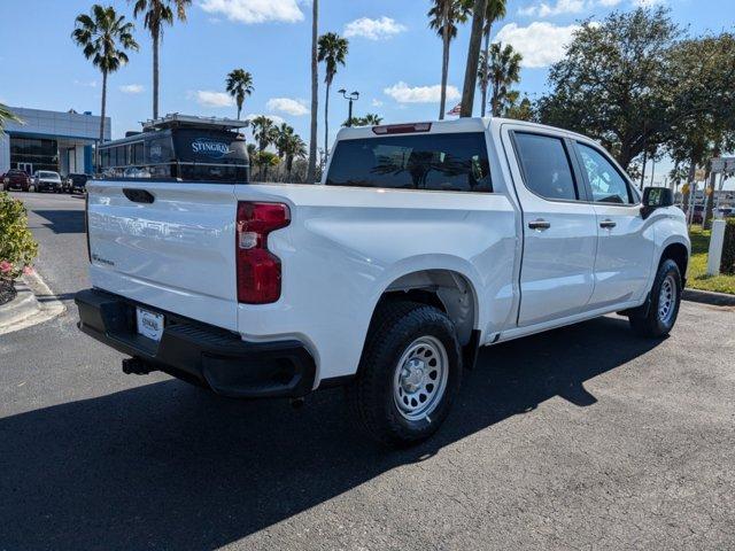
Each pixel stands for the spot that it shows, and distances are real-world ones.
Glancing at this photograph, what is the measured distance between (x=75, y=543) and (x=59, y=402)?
5.89 ft

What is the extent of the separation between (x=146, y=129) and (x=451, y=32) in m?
19.5

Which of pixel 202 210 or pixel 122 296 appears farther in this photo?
pixel 122 296

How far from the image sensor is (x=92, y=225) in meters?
3.92

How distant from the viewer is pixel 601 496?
313cm

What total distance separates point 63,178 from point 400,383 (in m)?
56.6

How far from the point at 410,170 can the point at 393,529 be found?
276 cm

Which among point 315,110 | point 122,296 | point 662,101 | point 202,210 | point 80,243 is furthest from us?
point 315,110

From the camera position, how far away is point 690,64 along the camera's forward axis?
68.0 ft

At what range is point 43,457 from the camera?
3354 mm

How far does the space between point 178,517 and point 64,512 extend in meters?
0.54

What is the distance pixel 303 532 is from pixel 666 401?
3.15 metres

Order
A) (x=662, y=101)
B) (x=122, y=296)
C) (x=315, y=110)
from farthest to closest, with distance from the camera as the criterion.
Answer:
1. (x=315, y=110)
2. (x=662, y=101)
3. (x=122, y=296)

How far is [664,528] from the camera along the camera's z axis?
285 centimetres

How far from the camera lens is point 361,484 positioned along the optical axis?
3.17 metres

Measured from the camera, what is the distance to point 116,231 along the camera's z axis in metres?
3.58

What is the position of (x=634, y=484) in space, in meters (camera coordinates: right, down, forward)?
(1.46, 1.15, 3.27)

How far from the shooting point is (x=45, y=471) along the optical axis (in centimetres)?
320

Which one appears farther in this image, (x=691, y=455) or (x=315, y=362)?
(x=691, y=455)

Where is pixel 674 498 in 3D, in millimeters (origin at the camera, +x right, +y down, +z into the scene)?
(1614, 1174, 3131)

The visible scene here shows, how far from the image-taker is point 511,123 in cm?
440

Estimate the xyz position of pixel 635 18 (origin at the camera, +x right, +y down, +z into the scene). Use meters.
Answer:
(9.65, -9.24, 21.45)

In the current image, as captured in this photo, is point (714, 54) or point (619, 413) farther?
point (714, 54)
